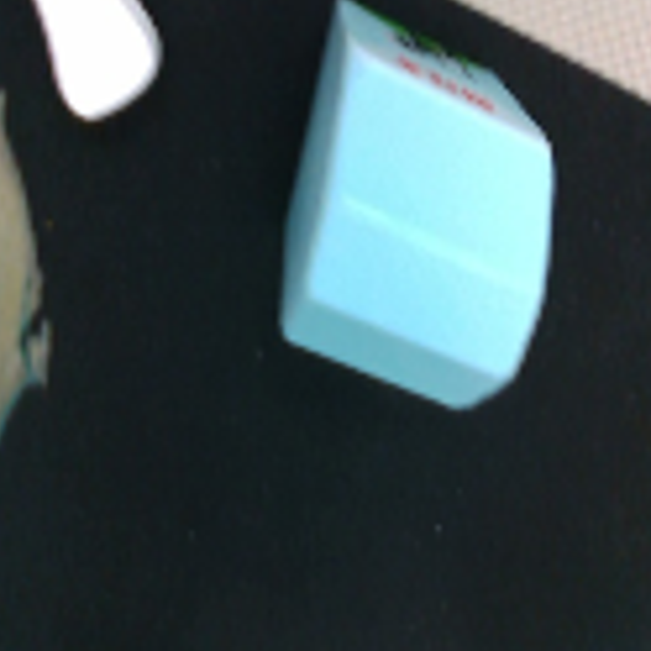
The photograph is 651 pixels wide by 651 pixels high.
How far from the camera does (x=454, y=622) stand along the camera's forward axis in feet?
0.733

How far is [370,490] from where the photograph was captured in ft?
0.694

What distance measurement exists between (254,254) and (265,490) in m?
0.059

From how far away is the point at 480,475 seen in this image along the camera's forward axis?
0.696 ft

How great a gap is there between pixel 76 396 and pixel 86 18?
0.084m

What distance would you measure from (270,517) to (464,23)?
0.129 m

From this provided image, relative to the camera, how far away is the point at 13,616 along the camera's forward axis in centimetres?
21.6

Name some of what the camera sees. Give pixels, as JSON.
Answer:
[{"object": "pale-blue block", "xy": [422, 212]}]

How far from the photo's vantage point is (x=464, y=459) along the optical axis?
0.691 feet

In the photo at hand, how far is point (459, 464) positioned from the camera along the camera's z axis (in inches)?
8.30

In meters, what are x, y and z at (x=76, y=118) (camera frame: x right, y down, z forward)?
(-0.070, -0.043, 0.181)

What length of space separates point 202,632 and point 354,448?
7.2 cm

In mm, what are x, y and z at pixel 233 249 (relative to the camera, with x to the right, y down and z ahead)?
(-28, -17, 192)

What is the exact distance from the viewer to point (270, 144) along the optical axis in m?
0.186

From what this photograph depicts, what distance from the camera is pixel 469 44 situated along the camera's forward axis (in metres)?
0.185
